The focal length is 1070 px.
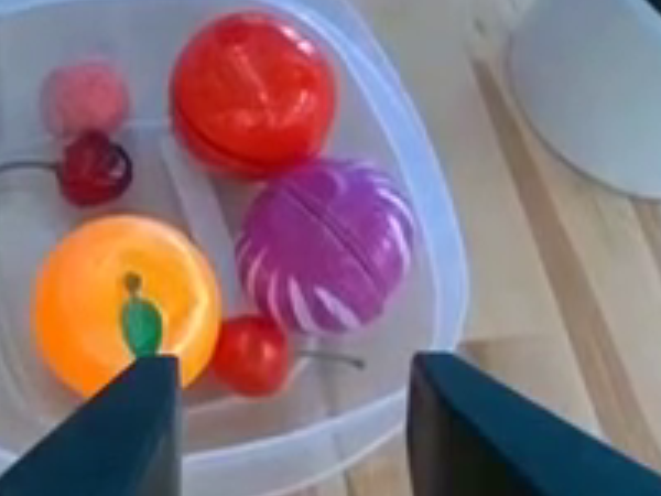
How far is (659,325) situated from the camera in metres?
0.390

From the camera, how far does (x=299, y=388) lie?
0.334 meters

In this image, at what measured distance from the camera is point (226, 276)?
0.345m

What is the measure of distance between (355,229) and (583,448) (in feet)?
0.739

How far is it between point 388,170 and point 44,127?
116 millimetres

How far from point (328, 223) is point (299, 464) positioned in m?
0.073

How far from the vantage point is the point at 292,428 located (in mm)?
332

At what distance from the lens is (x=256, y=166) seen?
1.068 ft

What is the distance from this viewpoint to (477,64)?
0.425 meters

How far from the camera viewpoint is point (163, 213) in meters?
0.351

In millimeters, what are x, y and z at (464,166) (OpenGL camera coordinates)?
(47, 30, -399)

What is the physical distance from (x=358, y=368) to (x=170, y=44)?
0.131 m

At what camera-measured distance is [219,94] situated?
32.0 cm

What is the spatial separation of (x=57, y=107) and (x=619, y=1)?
0.188 meters

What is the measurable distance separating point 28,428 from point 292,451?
0.078m

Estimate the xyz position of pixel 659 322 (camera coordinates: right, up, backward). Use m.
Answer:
(0.113, -0.026, -0.390)

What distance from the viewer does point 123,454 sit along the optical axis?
80 millimetres

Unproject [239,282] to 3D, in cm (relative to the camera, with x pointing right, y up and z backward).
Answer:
(-3.0, -1.1, -34.4)
